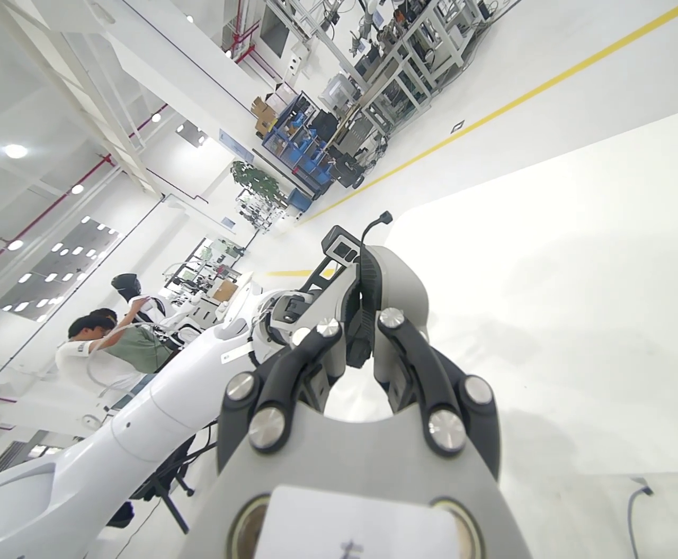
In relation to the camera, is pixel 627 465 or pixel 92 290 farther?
pixel 92 290

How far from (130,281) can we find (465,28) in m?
4.987

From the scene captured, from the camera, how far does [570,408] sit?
215 millimetres

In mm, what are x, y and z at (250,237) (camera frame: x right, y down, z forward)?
(-2915, -644, 6310)

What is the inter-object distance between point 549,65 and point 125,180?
8.283 metres

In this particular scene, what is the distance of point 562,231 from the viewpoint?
0.316 meters

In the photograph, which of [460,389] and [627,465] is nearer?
[460,389]

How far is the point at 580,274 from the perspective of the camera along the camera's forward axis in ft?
0.887

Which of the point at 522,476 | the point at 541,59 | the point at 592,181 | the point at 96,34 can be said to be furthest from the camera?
the point at 96,34

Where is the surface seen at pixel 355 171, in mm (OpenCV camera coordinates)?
(-67, -1439, 3758)

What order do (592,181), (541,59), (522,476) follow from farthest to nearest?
(541,59) > (592,181) > (522,476)

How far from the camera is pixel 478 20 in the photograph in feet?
10.493

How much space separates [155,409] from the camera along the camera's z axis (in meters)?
0.266

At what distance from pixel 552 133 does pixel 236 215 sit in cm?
661.9

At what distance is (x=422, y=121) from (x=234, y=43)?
17.274 feet

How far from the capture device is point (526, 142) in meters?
1.463

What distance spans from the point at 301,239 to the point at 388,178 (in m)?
2.004

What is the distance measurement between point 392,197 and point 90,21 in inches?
203.25

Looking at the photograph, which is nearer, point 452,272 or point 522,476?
point 522,476

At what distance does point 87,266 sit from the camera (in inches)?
211.85

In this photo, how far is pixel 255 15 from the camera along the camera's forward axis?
17.040 feet

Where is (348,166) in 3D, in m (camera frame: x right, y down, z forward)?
(-0.177, -1.519, 3.764)

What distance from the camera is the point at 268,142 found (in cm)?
451.5
